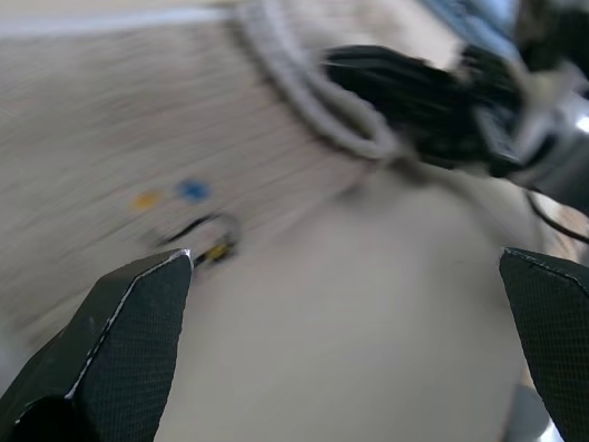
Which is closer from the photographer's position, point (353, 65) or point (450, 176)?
point (353, 65)

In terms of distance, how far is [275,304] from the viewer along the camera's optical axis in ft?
0.53

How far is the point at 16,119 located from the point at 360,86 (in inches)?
6.01

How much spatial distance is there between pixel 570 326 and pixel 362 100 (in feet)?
0.57

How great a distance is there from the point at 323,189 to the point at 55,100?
115mm

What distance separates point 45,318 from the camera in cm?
11.5

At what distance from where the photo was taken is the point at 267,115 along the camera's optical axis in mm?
213

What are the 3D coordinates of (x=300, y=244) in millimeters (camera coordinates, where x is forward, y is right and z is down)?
(183, 2, 10)

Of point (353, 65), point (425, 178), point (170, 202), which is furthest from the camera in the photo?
point (425, 178)

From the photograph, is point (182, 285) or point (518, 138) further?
point (518, 138)

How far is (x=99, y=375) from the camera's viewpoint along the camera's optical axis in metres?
0.06

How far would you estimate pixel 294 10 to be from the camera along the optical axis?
24.8cm

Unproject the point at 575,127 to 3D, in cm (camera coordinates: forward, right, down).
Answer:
(24.8, 16.3, -5.4)

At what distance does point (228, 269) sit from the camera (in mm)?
156

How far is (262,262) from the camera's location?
16.6cm

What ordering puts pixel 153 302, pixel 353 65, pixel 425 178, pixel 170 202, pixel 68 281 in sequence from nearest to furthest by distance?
pixel 153 302 < pixel 68 281 < pixel 170 202 < pixel 353 65 < pixel 425 178

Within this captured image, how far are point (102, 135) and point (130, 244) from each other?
0.04 metres

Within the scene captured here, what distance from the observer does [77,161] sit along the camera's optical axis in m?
0.14

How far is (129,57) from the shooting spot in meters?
0.18

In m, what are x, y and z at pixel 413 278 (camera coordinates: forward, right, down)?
(0.215, 0.059, 0.029)

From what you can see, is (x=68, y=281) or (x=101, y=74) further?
(x=101, y=74)

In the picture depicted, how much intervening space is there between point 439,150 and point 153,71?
6.11 inches

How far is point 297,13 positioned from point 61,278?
19.6 centimetres
